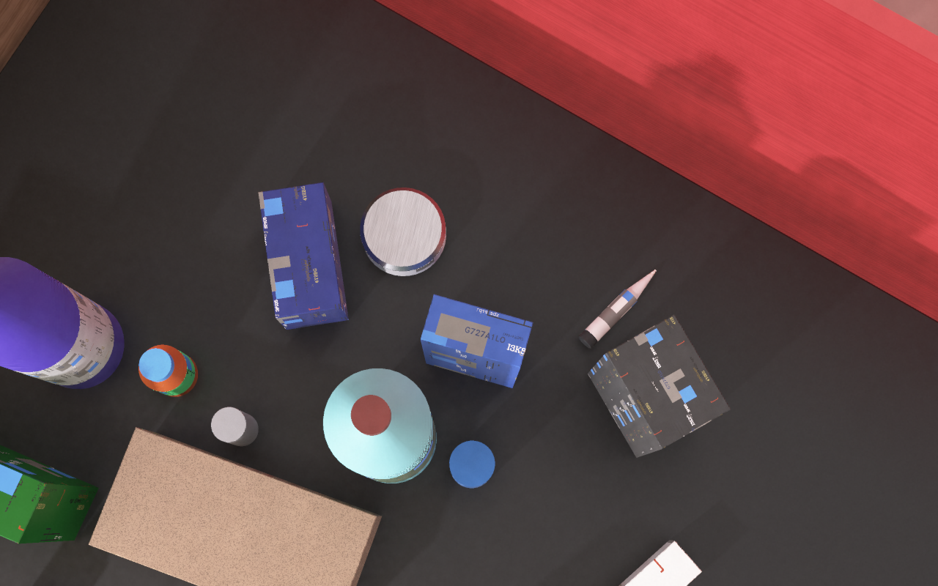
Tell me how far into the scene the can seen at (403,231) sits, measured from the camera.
Approximately 1.31 m
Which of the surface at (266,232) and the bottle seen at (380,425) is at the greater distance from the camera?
The surface at (266,232)
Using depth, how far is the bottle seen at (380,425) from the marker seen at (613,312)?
Approximately 0.39 m
